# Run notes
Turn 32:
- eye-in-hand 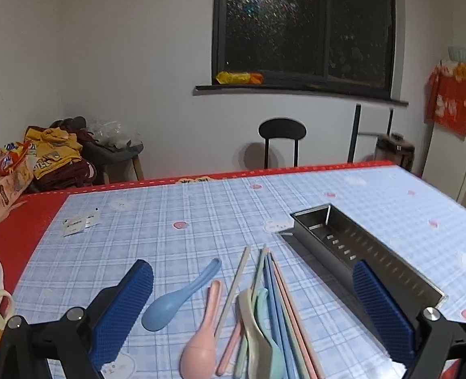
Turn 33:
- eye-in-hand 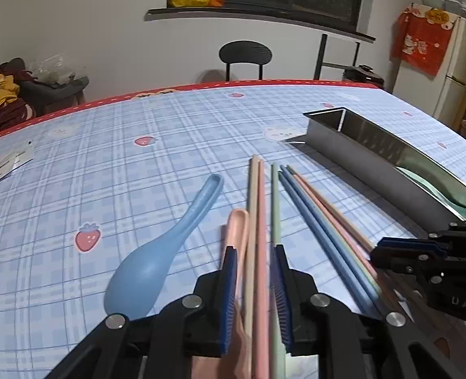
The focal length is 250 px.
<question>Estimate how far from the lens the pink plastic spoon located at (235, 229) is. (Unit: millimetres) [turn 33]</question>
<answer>185 millimetres or so.</answer>
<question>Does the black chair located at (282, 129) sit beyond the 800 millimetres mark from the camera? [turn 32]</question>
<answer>Yes.</answer>
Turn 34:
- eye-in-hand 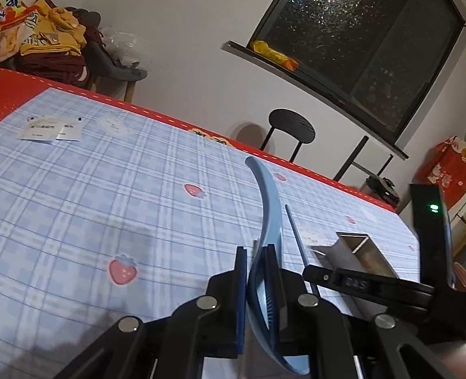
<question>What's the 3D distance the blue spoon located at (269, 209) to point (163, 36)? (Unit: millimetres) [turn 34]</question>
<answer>That's roughly 1127 millimetres.</answer>
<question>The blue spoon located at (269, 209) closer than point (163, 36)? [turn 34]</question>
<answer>Yes.</answer>
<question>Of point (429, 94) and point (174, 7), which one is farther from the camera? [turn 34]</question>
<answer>My answer is point (429, 94).</answer>
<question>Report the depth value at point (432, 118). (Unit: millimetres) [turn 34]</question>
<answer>1429 millimetres from the camera.</answer>
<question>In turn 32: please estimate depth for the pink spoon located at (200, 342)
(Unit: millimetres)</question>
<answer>233 millimetres, roughly.</answer>
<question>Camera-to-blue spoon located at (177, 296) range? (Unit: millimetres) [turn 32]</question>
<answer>297 millimetres or so.</answer>
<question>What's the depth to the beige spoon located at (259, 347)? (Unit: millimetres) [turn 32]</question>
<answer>That's 232 millimetres.</answer>
